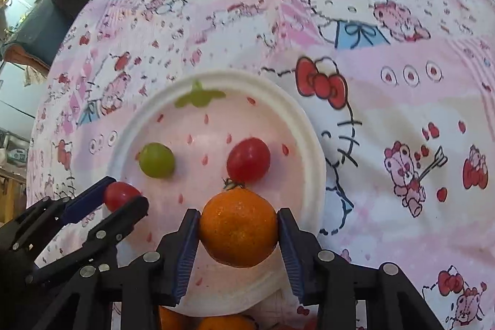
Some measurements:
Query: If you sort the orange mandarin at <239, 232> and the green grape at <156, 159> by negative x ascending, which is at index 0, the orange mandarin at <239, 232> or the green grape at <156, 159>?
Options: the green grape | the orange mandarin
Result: the orange mandarin
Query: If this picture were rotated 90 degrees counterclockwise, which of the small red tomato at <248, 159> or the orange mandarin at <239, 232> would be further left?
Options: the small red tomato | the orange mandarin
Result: the small red tomato
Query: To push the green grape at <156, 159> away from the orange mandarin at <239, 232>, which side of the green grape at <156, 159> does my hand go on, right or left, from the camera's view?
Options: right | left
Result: right
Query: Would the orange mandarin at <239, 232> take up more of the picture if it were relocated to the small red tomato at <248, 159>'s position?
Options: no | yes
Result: no
